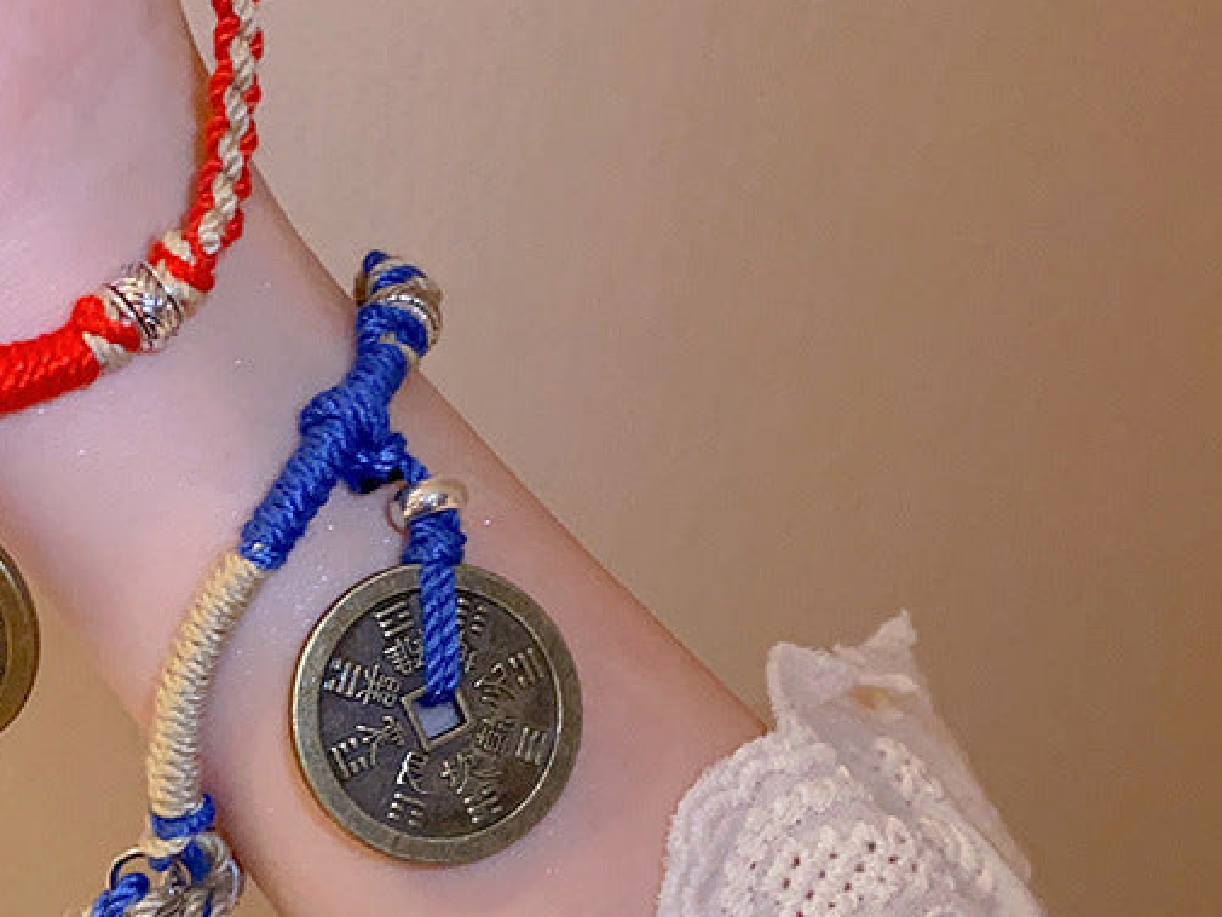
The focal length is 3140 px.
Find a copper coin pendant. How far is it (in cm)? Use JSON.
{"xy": [446, 744], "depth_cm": 27.0}
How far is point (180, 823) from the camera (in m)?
0.272
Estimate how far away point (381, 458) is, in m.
0.270
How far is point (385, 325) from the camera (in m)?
0.275
